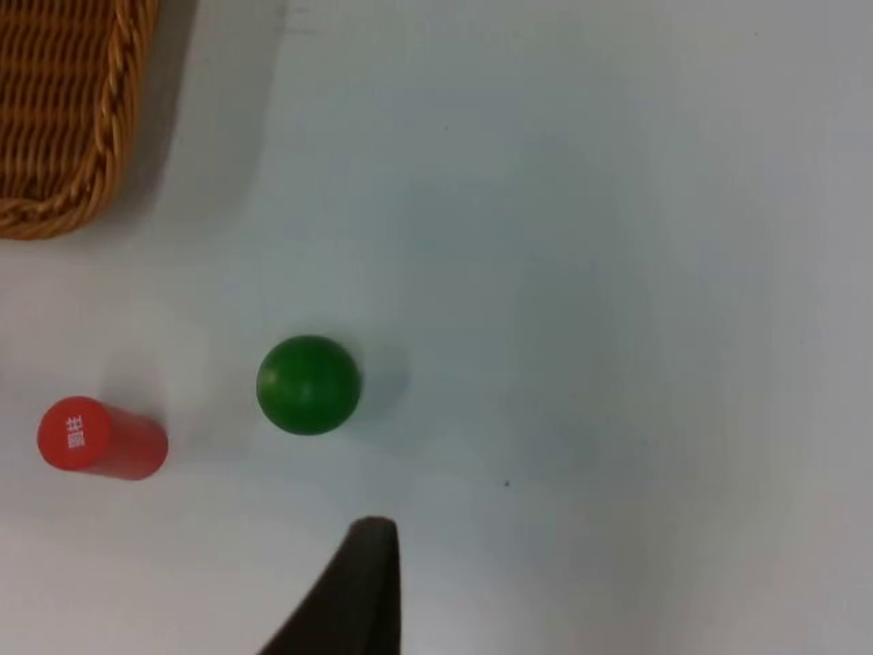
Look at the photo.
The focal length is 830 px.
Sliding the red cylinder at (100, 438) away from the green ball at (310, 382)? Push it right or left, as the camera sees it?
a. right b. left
b. left
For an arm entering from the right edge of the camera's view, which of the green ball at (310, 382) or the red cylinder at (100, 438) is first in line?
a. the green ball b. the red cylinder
a. the green ball
